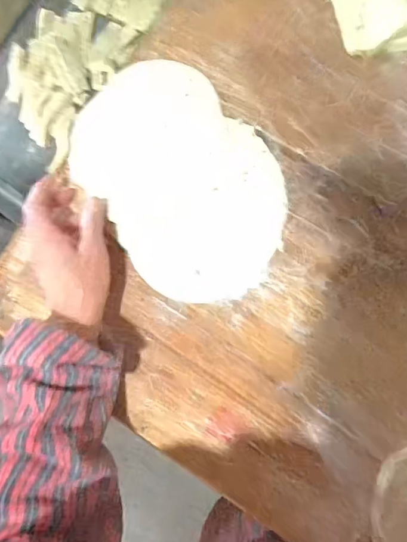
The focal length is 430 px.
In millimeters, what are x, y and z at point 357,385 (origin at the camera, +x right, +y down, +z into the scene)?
(140, 104, 389)

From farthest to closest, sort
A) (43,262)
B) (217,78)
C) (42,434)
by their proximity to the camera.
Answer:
(217,78)
(43,262)
(42,434)

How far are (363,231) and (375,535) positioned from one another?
26.7cm

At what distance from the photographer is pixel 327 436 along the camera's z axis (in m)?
0.385

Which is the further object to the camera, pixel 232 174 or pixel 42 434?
pixel 232 174

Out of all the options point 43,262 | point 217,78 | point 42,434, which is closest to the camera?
point 42,434

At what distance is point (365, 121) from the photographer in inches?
16.21

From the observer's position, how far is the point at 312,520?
0.377 meters

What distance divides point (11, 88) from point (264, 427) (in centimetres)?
77.0

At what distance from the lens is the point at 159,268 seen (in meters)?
0.418

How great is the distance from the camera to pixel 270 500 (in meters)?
0.387

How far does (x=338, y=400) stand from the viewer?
388mm

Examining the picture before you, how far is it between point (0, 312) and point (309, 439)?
326 millimetres

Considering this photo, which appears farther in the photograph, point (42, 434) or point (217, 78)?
point (217, 78)

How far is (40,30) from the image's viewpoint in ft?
2.579

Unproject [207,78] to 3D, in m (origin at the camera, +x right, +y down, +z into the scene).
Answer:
(0.004, -0.196, 0.434)

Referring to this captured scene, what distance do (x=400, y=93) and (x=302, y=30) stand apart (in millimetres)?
118

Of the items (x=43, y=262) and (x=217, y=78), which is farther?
(x=217, y=78)

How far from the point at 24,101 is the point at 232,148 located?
55.5 cm

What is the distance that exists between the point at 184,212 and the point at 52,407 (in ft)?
0.681

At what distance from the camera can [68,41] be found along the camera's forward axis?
791 millimetres

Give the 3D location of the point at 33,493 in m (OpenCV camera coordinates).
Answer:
(-0.119, 0.157, 0.301)

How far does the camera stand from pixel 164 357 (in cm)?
41.3
